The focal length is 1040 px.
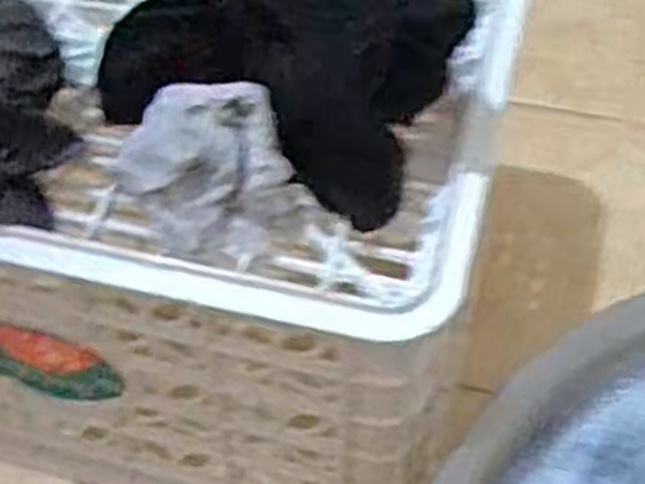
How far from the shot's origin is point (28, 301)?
601mm

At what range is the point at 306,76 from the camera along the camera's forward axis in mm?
610

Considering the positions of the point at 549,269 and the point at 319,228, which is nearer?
the point at 319,228

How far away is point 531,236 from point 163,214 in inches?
16.53

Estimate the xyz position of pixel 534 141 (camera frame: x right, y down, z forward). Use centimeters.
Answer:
(18.2, -8.8, 94.0)

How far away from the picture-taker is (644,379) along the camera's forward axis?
63.2cm

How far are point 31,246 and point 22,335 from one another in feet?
0.301

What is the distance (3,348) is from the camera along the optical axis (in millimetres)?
640

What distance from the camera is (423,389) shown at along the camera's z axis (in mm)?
594

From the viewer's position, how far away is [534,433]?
1.988 ft

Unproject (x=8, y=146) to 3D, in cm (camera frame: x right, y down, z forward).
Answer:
(-17.0, -5.1, 54.5)

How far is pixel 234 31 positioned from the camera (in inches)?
23.48

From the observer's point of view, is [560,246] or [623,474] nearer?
[623,474]

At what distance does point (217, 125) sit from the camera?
0.533 meters

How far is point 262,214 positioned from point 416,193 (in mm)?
86

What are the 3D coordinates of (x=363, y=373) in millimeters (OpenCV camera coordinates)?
(20, 69, 552)

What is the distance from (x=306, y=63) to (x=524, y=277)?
321 mm

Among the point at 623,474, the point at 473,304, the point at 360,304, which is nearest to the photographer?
the point at 360,304

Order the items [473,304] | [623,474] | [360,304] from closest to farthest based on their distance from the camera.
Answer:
1. [360,304]
2. [623,474]
3. [473,304]

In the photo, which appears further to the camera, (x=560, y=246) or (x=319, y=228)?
(x=560, y=246)

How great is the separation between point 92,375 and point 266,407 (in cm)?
11.3

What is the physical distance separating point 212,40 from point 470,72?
15.0cm

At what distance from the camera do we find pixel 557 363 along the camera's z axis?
0.623 meters
